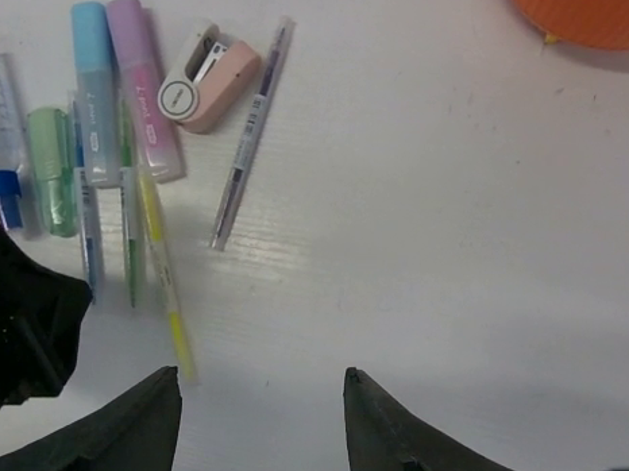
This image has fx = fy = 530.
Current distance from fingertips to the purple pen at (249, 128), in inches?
approx 9.1 inches

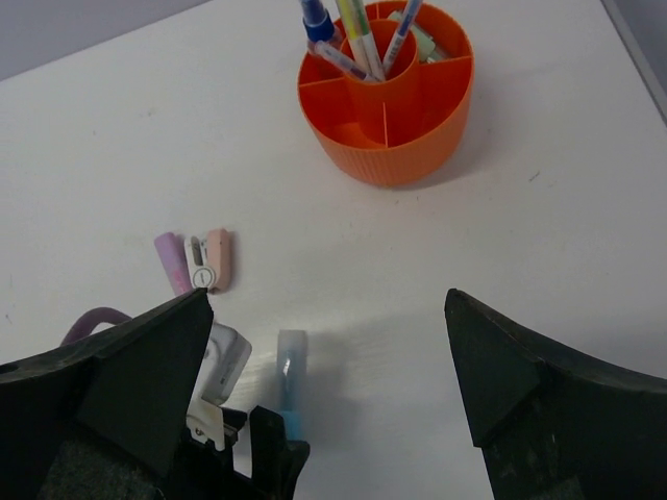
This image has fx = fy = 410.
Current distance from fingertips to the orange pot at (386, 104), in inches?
approx 9.1 inches

